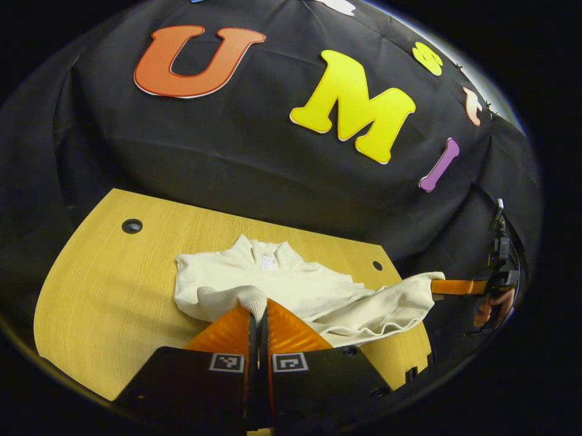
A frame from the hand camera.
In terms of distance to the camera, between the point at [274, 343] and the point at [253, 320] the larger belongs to the point at [253, 320].
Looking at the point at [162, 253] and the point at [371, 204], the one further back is the point at [371, 204].
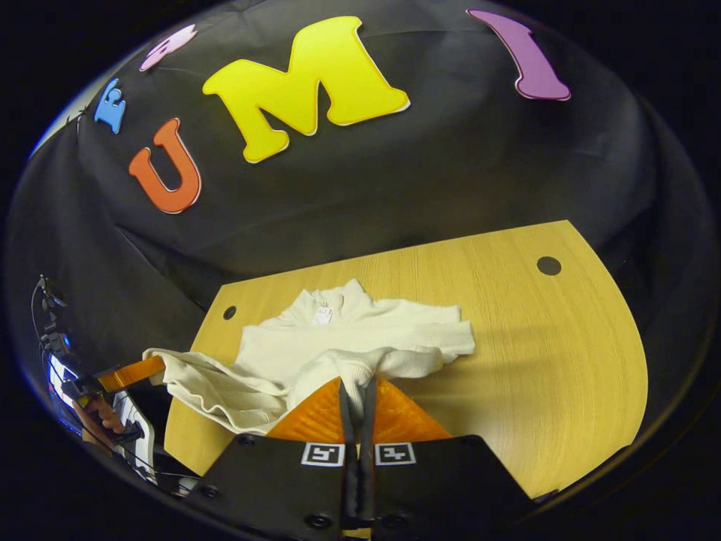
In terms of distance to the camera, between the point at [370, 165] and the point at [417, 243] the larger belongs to the point at [417, 243].
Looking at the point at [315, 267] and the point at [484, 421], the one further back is the point at [315, 267].
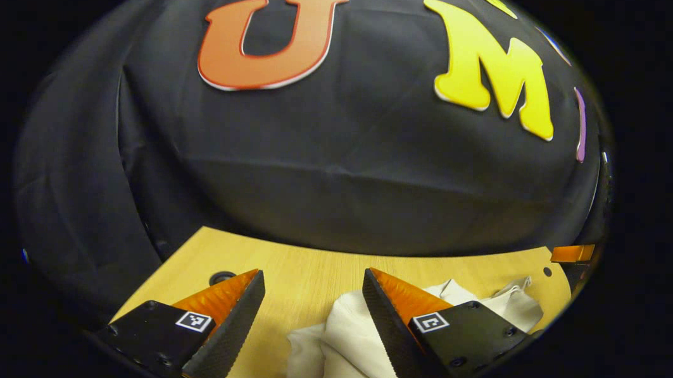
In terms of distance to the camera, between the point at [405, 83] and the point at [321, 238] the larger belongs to the point at [321, 238].
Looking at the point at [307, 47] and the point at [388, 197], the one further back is the point at [388, 197].
